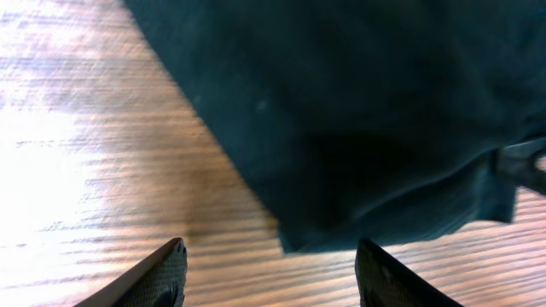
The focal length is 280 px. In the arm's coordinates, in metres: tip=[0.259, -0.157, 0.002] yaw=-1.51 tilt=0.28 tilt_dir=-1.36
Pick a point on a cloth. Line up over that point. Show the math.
Cloth: pixel (363, 97)
Going straight down, the gripper lands at: (259, 222)
Error right in the image ~ 0.040 m
Error up in the image ~ 0.048 m
Image right, in the arm's axes = (cos(yaw), sin(yaw)) = (cos(-1.51), sin(-1.51)) = (0.061, -0.998)
Image up, in the arm's axes = (-sin(yaw), cos(yaw)) = (0.998, 0.061)
Move = error right * image right + error up * image up = 0.040 * (0.061, -0.998) + 0.048 * (0.998, 0.061) = (0.050, -0.037) m
Goal = tip + move = (0.259, -0.157) + (0.050, -0.037) = (0.309, -0.194) m
Distance to move = sqrt(0.050**2 + (-0.037)**2) = 0.062 m
Lined up already (within 0.02 m)? 0.062 >= 0.02, so no
